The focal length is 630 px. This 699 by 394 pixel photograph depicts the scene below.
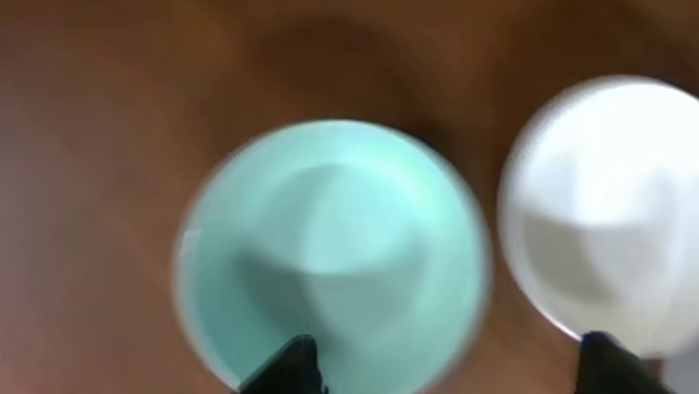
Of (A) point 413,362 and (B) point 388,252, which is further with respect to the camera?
(B) point 388,252

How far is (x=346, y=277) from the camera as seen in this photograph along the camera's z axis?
30.6cm

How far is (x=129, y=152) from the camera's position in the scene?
1.008 ft

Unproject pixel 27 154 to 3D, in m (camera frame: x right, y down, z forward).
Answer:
(-0.143, -0.020, 0.307)

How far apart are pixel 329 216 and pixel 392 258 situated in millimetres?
36

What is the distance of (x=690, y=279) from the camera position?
289 mm

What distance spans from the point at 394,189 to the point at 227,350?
10.1 centimetres

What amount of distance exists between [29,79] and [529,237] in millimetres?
245

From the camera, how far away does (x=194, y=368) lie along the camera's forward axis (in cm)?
30.8

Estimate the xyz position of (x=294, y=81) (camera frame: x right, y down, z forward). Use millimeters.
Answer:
(-25, -56, 307)

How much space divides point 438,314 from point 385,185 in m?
0.065

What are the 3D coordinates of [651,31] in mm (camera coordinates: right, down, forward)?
(160, -88, 306)

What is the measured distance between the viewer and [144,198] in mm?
307

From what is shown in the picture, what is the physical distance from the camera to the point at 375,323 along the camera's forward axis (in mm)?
306

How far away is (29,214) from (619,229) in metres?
0.280

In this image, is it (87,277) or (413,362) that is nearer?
(413,362)

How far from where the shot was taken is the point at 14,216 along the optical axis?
0.308 meters

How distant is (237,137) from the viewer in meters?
0.307

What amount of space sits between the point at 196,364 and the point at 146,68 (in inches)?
5.47

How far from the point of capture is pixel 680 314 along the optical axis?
0.284m

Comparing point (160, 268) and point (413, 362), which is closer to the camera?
point (413, 362)
